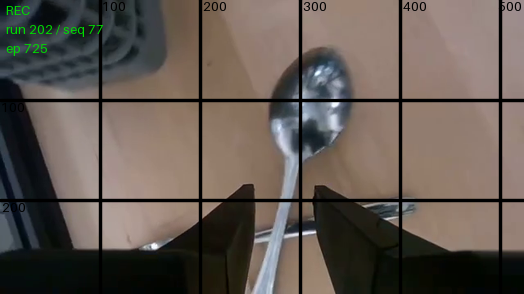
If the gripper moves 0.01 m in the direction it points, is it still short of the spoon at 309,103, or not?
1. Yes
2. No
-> 1
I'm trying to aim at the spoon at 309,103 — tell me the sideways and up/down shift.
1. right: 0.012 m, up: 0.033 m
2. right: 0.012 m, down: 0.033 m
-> 1
